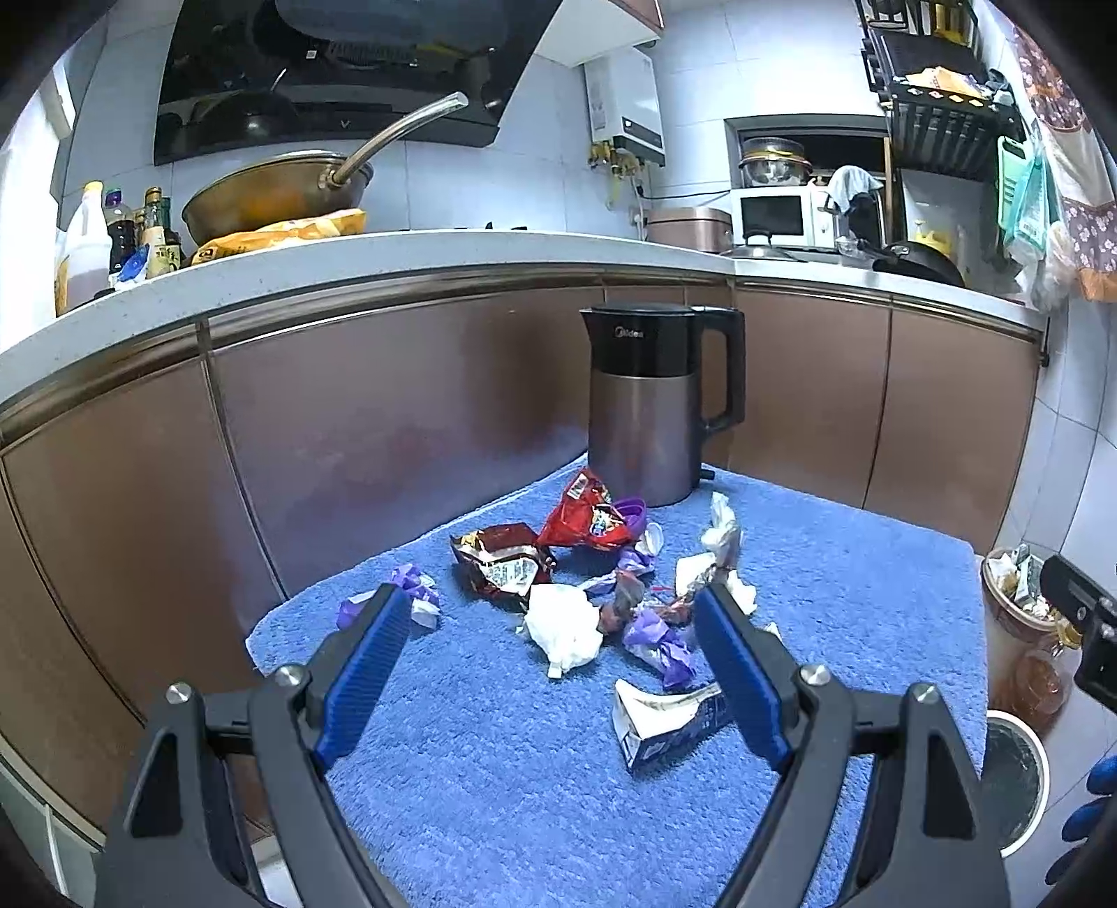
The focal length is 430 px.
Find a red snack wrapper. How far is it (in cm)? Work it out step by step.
Position in the image: (583, 518)
Endpoints: (541, 544), (611, 503)
Size in the image = √((611 - 541)² + (544 - 503)²) = 81 px
True size ≈ 7.9 cm
Distance from the camera = focal length × true size / size in the image = 430 × 7.9 / 81 = 41.9 cm
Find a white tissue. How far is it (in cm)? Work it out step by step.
Position in the image: (560, 619)
Endpoints: (532, 638), (597, 608)
Size in the image = √((597 - 532)² + (638 - 608)²) = 72 px
True size ≈ 5.4 cm
Distance from the camera = focal length × true size / size in the image = 430 × 5.4 / 72 = 32.2 cm
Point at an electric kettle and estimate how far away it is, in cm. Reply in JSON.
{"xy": [649, 430], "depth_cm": 49.4}
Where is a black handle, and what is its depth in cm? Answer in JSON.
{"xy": [723, 320], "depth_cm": 45.7}
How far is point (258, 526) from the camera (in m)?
0.351
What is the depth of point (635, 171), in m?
1.416
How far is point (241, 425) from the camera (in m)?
0.319
